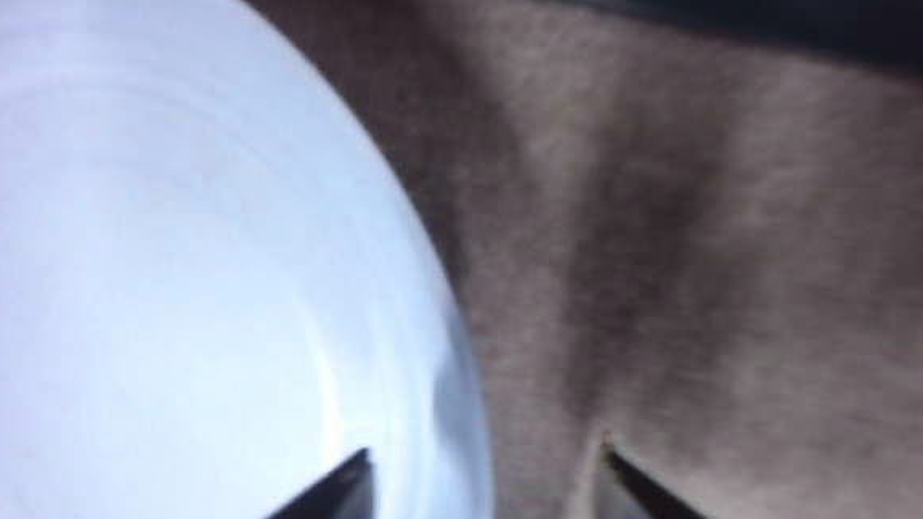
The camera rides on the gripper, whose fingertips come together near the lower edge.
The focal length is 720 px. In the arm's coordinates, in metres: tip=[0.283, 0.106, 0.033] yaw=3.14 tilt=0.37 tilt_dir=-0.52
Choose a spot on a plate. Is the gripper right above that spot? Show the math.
Plate: pixel (209, 309)
Where the gripper would land: (529, 451)
Offset right in the picture ≈ -0.075 m
Offset up in the picture ≈ 0.025 m
Picture right, in the arm's axes = (cos(yaw), sin(yaw)) = (cos(3.14), sin(3.14)) = (-1.000, 0.002)
Picture up, in the arm's axes = (-sin(yaw), cos(yaw)) = (-0.002, -1.000)
Move = offset right × picture right + offset up × picture up = -0.075 × (-1.000, 0.002) + 0.025 × (-0.002, -1.000) = (0.075, -0.025) m
Target = tip + move = (0.283, 0.106) + (0.075, -0.025) = (0.358, 0.081) m
Length of the move = √(0.075² + (-0.025)²) = 0.079 m
Lined up (within 0.02 m)? 0.079 ≥ 0.02, so no
